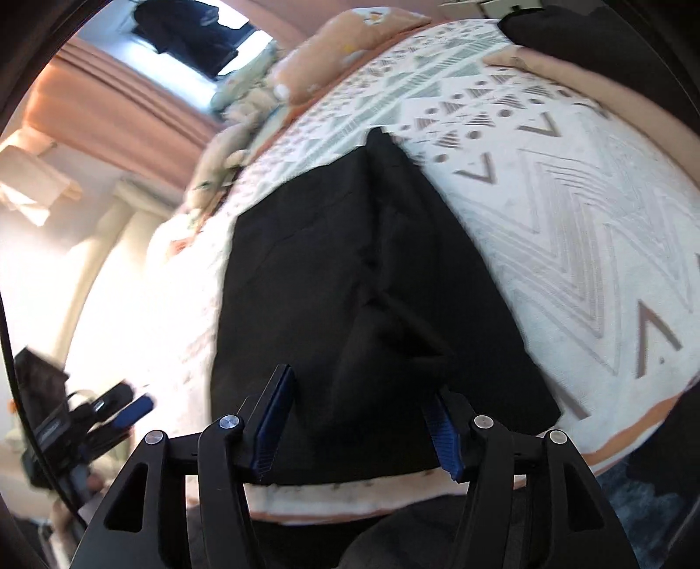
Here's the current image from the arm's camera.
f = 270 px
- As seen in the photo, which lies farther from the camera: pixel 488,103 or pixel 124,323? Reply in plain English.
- Depth comparison of pixel 488,103 and pixel 124,323: the farther is pixel 124,323.
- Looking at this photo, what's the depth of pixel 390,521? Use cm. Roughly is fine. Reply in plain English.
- Pixel 390,521 is at a depth of 13 cm.
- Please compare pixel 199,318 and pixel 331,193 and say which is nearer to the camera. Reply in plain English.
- Looking at pixel 199,318 and pixel 331,193, what sits nearer the lens is pixel 331,193.
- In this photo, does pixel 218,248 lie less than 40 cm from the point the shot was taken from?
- no
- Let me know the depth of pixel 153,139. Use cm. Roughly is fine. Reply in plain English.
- The z-distance from the camera to pixel 153,139 is 115 cm.
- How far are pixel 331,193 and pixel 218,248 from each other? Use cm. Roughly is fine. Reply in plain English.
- Taking depth into account, pixel 331,193 and pixel 218,248 are 55 cm apart.
